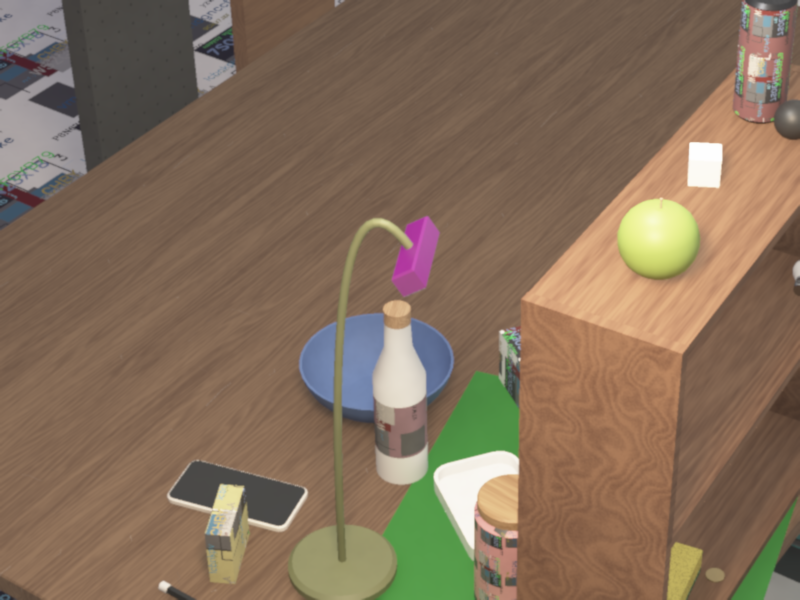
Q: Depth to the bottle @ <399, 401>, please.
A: 210 cm.
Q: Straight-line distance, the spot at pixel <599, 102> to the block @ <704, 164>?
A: 106 cm.
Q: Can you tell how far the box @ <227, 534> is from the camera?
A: 202 cm.
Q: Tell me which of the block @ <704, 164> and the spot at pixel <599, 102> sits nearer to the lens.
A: The block @ <704, 164>.
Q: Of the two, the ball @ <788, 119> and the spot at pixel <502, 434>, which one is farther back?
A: The spot at pixel <502, 434>.
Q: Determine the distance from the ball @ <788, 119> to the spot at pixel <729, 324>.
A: 26 cm.
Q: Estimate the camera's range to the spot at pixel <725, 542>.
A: 207 cm.
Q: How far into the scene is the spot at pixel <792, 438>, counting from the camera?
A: 221 cm.
